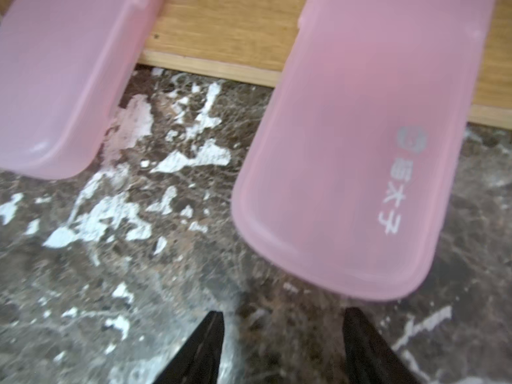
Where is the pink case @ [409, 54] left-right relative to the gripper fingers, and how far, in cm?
Right 5.4 cm
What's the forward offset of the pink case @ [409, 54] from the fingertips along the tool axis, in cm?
4.6 cm
